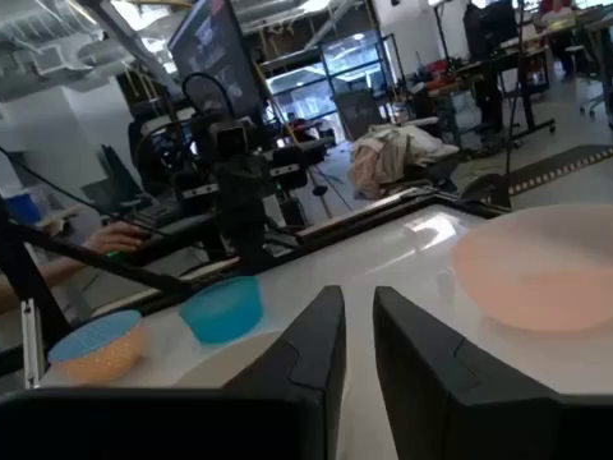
> Which is nearest the camera out of the surface at 313,352 and the surface at 581,226?
The surface at 313,352
> Camera distance of the surface at 130,63?
183.4 in
> how about the surface at 21,119, is it farther than 400 in from the camera
No
> Depth reading at the surface at 119,298?
32.6 in
> the depth at the surface at 138,290?
31.9 in
